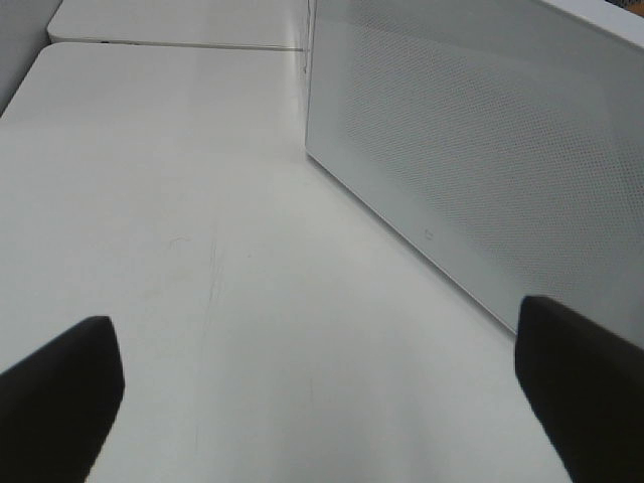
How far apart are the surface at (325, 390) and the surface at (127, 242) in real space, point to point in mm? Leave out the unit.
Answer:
224
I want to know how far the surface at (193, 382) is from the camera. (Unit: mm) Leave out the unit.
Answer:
370
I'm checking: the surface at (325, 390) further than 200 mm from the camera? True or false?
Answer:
true
